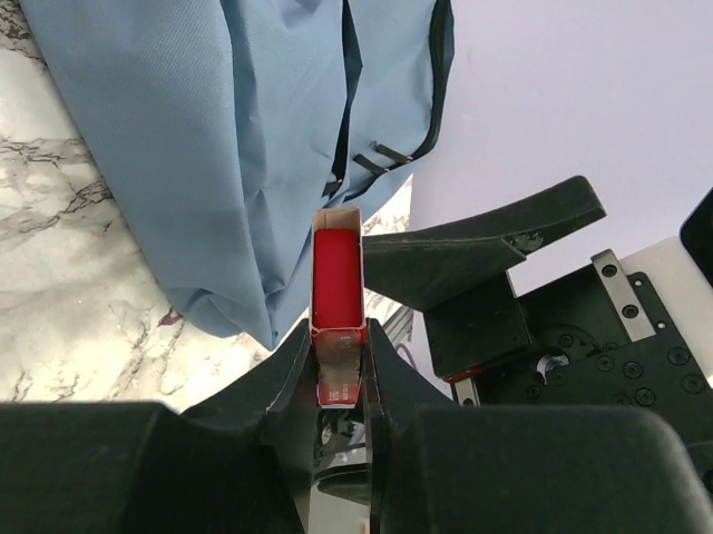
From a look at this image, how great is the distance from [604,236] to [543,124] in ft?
0.731

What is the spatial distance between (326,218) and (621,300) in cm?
12.8

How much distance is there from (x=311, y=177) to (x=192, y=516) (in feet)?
1.067

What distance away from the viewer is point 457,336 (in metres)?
0.213

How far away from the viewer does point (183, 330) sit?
340 millimetres

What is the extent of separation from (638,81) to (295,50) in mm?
650

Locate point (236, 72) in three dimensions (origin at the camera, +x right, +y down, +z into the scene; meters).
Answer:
(-0.069, -0.112, 0.243)

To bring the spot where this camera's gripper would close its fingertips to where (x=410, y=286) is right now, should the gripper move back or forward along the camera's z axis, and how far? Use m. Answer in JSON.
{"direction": "forward", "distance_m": 0.058}

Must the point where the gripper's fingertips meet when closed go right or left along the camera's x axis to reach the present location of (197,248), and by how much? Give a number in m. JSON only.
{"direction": "left", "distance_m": 0.092}

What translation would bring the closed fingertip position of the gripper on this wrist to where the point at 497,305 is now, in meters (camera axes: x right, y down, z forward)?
(0.071, -0.003, 0.055)

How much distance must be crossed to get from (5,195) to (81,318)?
8.2 centimetres

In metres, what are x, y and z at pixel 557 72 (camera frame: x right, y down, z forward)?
(0.325, -0.329, 0.712)

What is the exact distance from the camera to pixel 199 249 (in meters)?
0.264

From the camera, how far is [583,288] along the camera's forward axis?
0.193 meters

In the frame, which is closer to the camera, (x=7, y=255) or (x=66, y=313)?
(x=7, y=255)

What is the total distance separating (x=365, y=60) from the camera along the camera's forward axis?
45.7cm

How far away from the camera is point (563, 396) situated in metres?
0.176

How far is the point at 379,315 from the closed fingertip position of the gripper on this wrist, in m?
0.632

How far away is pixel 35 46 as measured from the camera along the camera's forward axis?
0.212 metres

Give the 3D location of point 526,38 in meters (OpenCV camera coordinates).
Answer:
(0.275, -0.388, 0.715)

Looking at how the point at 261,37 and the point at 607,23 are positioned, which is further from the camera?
the point at 607,23

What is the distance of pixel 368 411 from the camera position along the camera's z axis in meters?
0.073

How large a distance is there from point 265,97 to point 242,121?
2.1 cm

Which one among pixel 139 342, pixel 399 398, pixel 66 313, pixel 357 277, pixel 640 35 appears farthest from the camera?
pixel 640 35

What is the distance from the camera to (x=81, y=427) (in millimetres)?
32

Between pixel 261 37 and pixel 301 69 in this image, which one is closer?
pixel 261 37

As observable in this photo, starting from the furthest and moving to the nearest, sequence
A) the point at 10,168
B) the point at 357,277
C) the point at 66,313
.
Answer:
the point at 66,313, the point at 10,168, the point at 357,277
